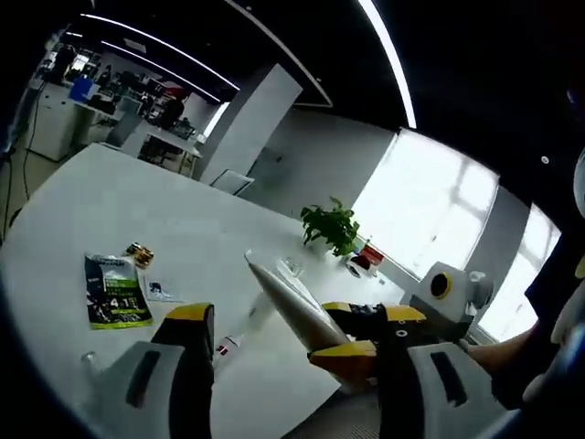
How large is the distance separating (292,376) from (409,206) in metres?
2.56

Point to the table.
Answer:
[110, 201]

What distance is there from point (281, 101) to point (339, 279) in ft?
9.69

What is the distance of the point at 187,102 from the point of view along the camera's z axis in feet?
15.63

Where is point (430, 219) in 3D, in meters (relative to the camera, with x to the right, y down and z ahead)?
(1.741, 0.004, 2.071)

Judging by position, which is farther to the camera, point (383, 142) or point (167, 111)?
point (167, 111)

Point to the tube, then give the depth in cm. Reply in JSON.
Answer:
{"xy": [285, 297], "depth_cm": 11.7}

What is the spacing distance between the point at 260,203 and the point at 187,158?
1659 mm

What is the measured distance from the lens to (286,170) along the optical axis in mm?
3492

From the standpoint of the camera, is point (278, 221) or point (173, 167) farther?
point (173, 167)

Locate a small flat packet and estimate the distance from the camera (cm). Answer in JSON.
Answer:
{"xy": [161, 291], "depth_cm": 27.8}

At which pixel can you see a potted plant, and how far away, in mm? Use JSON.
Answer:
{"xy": [331, 226], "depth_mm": 1082}

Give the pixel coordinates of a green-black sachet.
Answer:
[117, 291]

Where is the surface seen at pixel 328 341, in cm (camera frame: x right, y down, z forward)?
(2.1, 8.2, 10.9)

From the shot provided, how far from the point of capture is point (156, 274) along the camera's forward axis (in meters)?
0.30

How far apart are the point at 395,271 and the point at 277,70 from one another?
3.41 metres

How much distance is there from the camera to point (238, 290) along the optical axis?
0.44 metres

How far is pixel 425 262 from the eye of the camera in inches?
79.13

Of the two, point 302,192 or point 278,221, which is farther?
point 302,192

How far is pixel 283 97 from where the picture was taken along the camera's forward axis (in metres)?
2.77

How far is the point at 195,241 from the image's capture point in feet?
1.66

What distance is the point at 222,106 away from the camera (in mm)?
5419
